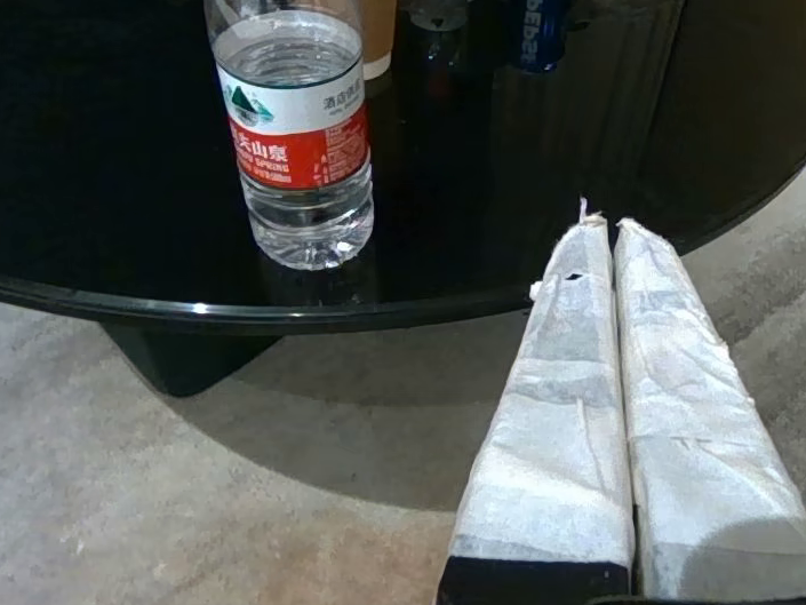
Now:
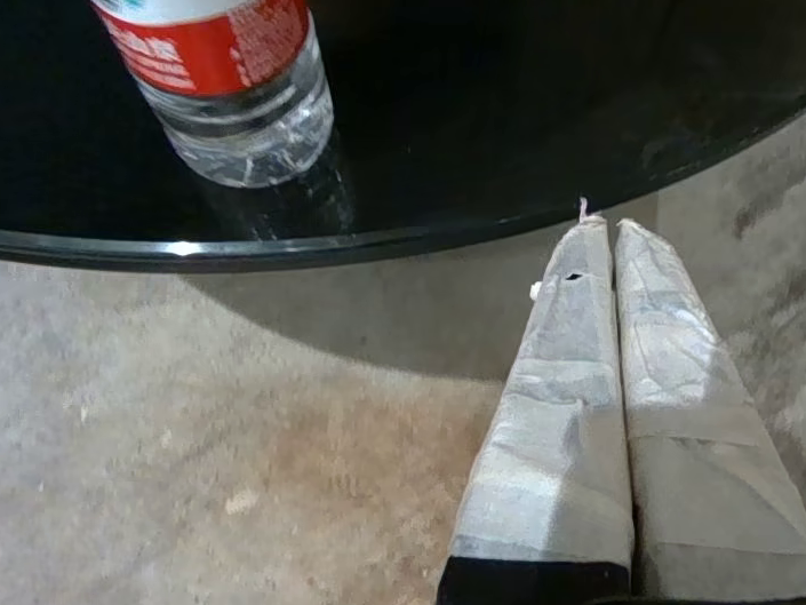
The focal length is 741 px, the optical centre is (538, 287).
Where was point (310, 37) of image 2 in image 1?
[367, 161]
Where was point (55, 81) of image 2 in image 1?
[160, 200]
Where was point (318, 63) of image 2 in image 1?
[368, 184]
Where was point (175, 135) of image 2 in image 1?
[260, 224]
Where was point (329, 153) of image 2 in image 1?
[363, 256]
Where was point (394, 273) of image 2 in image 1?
[384, 416]
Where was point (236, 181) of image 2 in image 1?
[299, 263]
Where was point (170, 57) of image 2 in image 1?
[280, 158]
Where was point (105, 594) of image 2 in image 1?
out of view
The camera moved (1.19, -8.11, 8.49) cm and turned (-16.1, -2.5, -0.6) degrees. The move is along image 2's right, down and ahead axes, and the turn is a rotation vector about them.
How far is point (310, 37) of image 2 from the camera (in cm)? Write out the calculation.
Same point in image 1: (367, 161)
Lens distortion: small
With the camera's turn undone = (367, 161) rotated by (16.1, 2.5, 0.6) degrees = (389, -70)
Disparity in y = -70 − 37 = -107 px
Pixels from centre = -70 − 287 = -357 px
Depth = (focal length × move down − pixels from centre × move ahead) / disparity = (741 × (-8.11) − (-357) × 8.49) / (-107) = (-6009.51 − (-3030.93)) / (-107) = -2978.58 / (-107) = 27.8 cm
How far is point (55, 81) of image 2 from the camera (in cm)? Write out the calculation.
Same point in image 1: (160, 200)
Lens distortion: small
With the camera's turn undone = (160, 200) rotated by (16.1, 2.5, 0.6) degrees = (175, -24)
Disparity in x = 175 − 55 = 120 px
Pixels from centre = 175 − 538 = -363 px
Depth = (focal length × move right − pixels from centre × move ahead) / disparity = (741 × 1.19 − (-363) × 8.49) / 120 = (881.79 − (-3081.87)) / 120 = 3963.66 / 120 = 33.0 cm
